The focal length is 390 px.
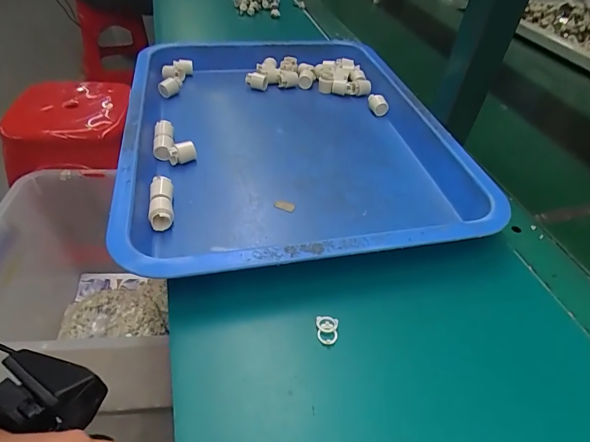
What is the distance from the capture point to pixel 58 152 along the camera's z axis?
100.5 centimetres

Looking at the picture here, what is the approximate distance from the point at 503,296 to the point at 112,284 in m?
1.114

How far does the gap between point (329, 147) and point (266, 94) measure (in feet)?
0.497

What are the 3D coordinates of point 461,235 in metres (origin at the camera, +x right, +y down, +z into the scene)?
(0.135, 0.012, 0.319)

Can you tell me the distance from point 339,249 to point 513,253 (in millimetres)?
176

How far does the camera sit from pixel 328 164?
440 mm

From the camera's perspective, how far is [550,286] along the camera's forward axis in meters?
0.329

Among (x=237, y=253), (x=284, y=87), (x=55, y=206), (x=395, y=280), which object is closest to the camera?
(x=237, y=253)

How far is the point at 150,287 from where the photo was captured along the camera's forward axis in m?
1.100

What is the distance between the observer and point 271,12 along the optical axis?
2.813ft

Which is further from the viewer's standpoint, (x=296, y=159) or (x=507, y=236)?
(x=296, y=159)

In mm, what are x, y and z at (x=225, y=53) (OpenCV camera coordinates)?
(-108, -260, 607)

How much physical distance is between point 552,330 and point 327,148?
28.6 cm

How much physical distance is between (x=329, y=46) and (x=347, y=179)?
0.309m

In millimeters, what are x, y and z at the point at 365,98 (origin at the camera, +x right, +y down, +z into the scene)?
(99, -173, 551)

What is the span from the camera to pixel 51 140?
3.358ft

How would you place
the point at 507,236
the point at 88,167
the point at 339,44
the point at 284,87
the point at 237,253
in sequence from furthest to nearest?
1. the point at 88,167
2. the point at 339,44
3. the point at 284,87
4. the point at 507,236
5. the point at 237,253

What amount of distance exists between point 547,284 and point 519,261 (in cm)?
2.8

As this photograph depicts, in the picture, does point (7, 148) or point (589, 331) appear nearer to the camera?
point (589, 331)

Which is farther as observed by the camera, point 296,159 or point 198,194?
point 296,159

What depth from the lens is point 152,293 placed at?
42.63 inches

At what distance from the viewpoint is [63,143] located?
101.5 centimetres

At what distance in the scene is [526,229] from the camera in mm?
380
